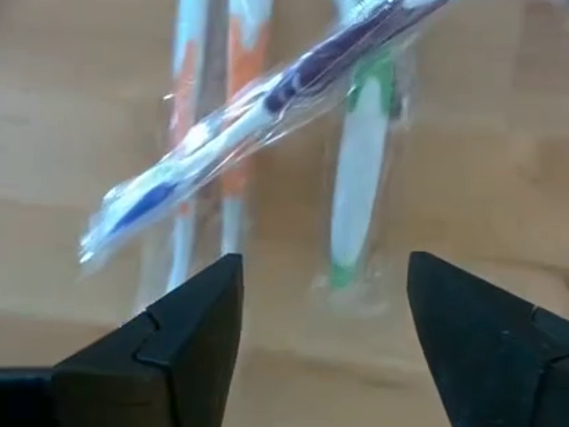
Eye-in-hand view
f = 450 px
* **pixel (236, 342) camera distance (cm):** 10
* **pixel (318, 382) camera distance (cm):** 18
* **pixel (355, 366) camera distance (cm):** 18
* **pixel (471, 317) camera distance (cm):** 8
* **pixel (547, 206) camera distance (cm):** 16
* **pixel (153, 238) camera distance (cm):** 18
